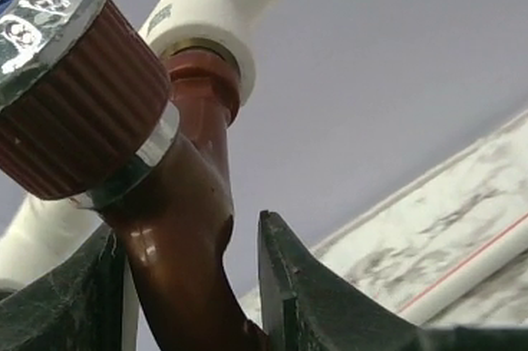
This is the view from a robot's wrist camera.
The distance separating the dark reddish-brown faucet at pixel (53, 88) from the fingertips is 0.07 m.
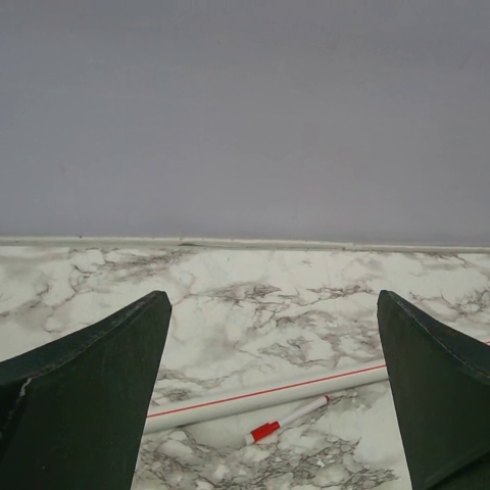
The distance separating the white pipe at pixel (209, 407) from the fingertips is 0.36 m.
